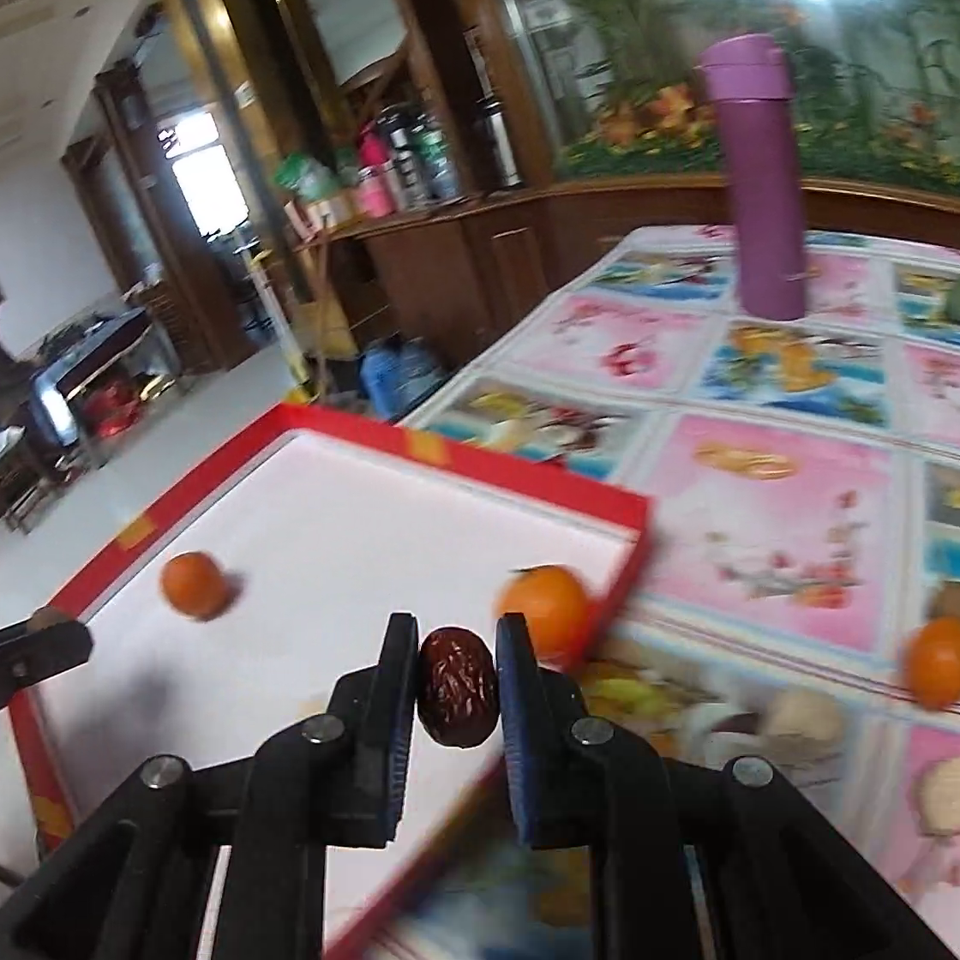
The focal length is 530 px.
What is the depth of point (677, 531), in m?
0.22
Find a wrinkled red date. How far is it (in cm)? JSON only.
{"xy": [456, 701], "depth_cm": 10.8}
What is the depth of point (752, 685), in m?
0.16
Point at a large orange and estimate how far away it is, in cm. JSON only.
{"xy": [551, 597], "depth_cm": 17.3}
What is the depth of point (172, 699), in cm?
20.8
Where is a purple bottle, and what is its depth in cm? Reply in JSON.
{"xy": [751, 93], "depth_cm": 23.4}
